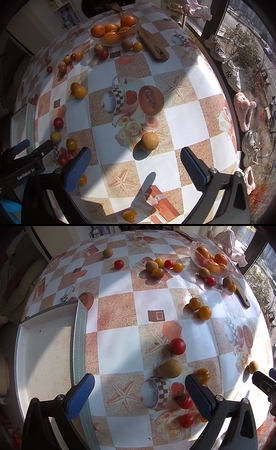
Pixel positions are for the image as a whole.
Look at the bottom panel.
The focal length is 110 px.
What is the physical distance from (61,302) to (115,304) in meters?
0.14

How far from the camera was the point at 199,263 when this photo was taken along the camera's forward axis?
0.588ft

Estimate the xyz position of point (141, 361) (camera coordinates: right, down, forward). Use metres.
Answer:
(0.005, 0.032, 0.146)

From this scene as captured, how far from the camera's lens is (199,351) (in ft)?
0.48

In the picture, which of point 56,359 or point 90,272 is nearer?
point 56,359

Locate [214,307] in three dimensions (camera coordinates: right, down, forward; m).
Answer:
(0.144, -0.060, 0.164)

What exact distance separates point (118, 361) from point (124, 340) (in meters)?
0.03

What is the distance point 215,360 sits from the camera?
139 millimetres

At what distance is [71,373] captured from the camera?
14.3 cm

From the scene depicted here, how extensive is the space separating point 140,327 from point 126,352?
0.04 meters

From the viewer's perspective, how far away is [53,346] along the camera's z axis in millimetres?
157

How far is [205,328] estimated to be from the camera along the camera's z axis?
0.506ft

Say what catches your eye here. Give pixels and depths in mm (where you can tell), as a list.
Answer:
- brown round fruit (170, 368): 122 mm
- white tray (44, 356)
- red tomato (177, 346): 131 mm
- orange tomato (202, 375): 119 mm

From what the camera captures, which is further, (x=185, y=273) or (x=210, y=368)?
(x=185, y=273)

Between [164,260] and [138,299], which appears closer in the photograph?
[138,299]

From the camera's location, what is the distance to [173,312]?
0.539 feet

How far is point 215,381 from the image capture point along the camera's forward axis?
0.427ft

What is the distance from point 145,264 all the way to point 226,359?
0.755ft
